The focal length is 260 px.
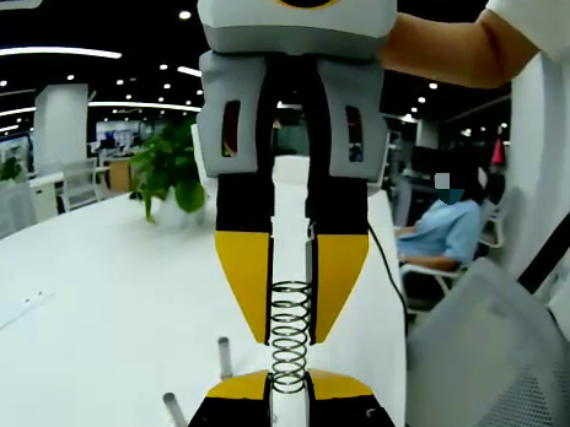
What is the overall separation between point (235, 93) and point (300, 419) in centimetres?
27.0

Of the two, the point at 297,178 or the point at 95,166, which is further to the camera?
the point at 95,166

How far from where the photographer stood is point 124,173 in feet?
12.183

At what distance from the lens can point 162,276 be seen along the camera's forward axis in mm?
435

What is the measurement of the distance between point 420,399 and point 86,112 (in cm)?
617.8

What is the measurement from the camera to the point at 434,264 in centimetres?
91.4

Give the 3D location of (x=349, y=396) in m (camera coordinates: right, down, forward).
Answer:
(0.023, 0.063, 0.072)

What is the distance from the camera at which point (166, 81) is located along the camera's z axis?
4.924 metres

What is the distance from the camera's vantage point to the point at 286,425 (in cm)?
18.8

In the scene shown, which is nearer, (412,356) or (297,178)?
(412,356)

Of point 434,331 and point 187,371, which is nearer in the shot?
point 187,371

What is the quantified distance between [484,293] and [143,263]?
586mm

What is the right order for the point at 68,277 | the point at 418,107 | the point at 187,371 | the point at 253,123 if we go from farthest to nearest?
1. the point at 418,107
2. the point at 68,277
3. the point at 187,371
4. the point at 253,123

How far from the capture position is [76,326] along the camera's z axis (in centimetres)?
26.5

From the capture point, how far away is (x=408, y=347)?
1.016 ft

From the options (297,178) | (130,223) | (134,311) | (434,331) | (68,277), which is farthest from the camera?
(297,178)

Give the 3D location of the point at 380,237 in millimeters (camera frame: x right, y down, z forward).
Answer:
(281, 65, 732)

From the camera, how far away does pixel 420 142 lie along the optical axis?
16.429ft

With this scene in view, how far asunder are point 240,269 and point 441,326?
0.311m

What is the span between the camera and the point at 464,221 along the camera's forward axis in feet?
2.985

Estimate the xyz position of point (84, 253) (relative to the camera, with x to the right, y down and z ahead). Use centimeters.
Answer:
(-48.4, 7.7, 48.6)

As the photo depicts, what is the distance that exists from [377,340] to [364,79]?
0.330 m

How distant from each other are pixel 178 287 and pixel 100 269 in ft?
0.662
